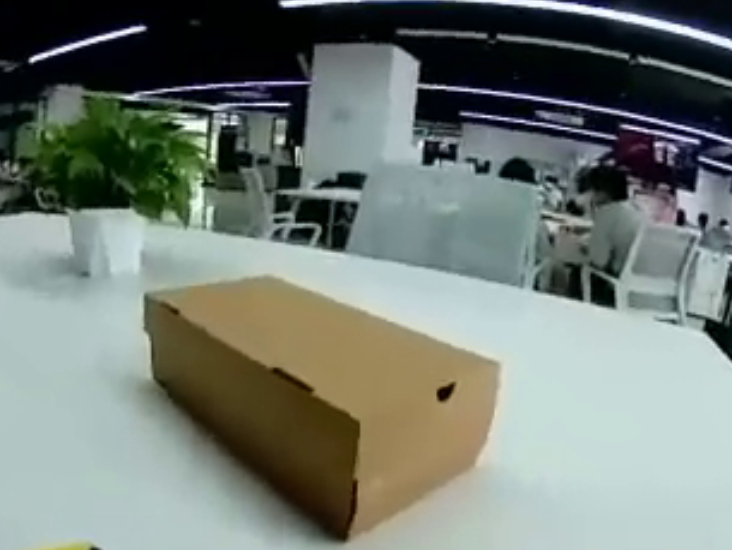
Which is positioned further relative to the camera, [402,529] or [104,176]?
[104,176]

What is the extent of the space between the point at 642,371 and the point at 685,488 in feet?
1.05

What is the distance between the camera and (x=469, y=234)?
1227 millimetres

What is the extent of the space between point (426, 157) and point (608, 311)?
16.515ft

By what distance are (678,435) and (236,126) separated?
18.535 feet

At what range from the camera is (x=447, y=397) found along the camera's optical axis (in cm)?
32.5

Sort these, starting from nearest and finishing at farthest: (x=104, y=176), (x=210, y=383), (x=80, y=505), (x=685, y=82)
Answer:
(x=80, y=505) → (x=210, y=383) → (x=104, y=176) → (x=685, y=82)

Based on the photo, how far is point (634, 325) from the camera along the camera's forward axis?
36.48 inches

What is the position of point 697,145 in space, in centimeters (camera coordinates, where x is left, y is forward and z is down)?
(-221.3, 276.5, -92.1)

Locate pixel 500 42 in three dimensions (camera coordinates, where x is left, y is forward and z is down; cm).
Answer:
(-147.7, 492.2, -253.7)

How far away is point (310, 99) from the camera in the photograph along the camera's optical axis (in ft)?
17.23

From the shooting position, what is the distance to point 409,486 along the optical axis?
320 millimetres

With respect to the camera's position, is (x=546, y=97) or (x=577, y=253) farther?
(x=546, y=97)

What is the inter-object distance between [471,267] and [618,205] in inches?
67.17

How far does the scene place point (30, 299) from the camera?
26.68 inches

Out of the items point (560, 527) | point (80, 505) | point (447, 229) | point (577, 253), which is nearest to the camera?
point (80, 505)

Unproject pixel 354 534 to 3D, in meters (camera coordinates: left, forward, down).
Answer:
(0.005, 0.289, 0.163)

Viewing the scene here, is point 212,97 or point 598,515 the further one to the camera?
point 212,97

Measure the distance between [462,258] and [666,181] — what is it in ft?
8.49

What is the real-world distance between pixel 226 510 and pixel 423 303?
61.8 centimetres

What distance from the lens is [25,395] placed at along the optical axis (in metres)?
0.40

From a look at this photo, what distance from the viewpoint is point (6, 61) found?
14.287ft

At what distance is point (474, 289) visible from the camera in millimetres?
1039
